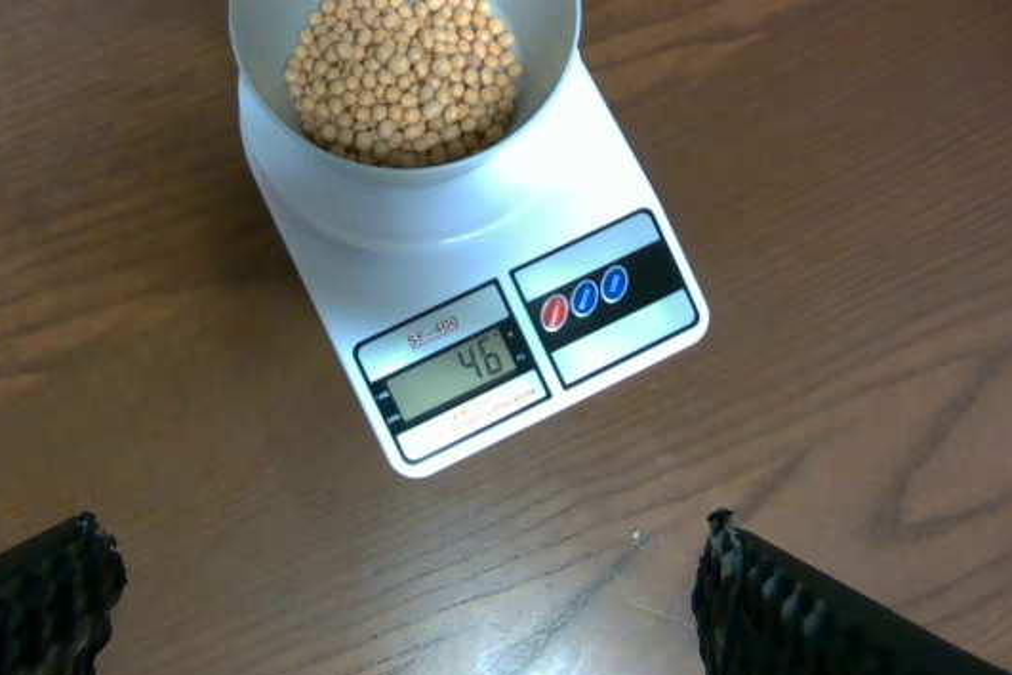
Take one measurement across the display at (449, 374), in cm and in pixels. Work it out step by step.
Actual span ≈ 5.1 cm
Edges: (395, 400), (506, 348)
Span in pixels = √((506 − 395)² + (400 − 348)²) = 123 px
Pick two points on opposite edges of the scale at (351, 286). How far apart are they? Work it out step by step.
Actual span ≈ 15.0 cm
Edges: (307, 288), (623, 140)
Span in pixels = √((623 − 307)² + (288 − 140)²) = 349 px
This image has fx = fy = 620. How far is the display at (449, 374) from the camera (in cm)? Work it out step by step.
Distance from the camera = focal length × actual span / span in pixels = 620 × 5.1 / 123 = 25.7 cm
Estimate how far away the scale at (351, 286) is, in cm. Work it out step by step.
Distance from the camera = focal length × actual span / span in pixels = 620 × 15.0 / 349 = 26.6 cm
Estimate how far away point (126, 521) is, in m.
0.27
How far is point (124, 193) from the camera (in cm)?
28.6
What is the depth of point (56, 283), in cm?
28.0
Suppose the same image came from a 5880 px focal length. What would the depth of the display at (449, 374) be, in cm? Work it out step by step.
Distance from the camera = focal length × actual span / span in pixels = 5880 × 5.1 / 123 = 243.8 cm
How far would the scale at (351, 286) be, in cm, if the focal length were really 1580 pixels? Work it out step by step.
Distance from the camera = focal length × actual span / span in pixels = 1580 × 15.0 / 349 = 67.9 cm
